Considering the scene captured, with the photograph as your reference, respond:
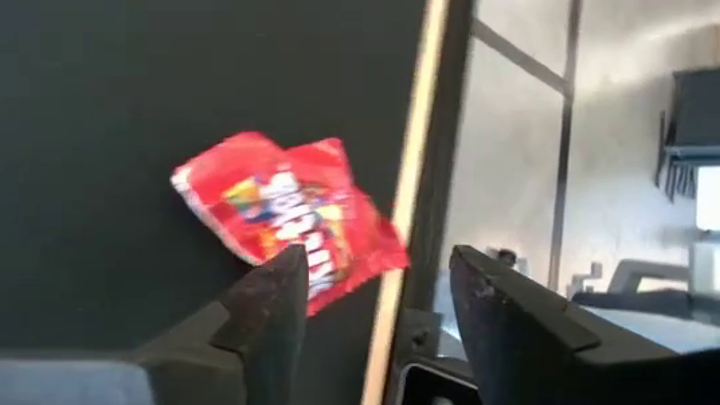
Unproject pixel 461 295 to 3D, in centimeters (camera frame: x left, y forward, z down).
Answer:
(-2.3, 9.9, 2.1)

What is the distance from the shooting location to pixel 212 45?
0.144m

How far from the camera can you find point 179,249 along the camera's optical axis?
0.137 metres

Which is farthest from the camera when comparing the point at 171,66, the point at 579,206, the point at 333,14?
the point at 579,206

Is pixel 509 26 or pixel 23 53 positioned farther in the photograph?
pixel 509 26

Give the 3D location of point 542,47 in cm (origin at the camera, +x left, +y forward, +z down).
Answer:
(-74.1, 177.8, -63.0)

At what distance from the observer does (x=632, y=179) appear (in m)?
2.197

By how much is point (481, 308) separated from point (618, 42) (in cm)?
256.9

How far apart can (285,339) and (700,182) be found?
3345 millimetres

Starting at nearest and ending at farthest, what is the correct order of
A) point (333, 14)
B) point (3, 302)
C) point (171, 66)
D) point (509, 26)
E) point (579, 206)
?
point (3, 302)
point (171, 66)
point (333, 14)
point (509, 26)
point (579, 206)

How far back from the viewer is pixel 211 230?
14.3cm

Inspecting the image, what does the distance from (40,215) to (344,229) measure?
8.8 centimetres

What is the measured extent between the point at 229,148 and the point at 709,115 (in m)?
3.001

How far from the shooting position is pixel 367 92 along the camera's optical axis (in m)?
0.182

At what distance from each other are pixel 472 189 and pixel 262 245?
1410 millimetres

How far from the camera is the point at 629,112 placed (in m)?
2.207

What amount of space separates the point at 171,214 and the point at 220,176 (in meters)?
0.023

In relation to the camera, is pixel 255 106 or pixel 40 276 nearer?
pixel 40 276

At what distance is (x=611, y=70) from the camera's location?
2.124 meters

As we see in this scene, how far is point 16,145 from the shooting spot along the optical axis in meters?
0.113

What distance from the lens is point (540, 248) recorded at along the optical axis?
1709mm

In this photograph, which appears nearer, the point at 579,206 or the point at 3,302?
the point at 3,302

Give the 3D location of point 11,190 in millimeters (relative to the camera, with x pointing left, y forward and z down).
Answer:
(93, 112, -3)
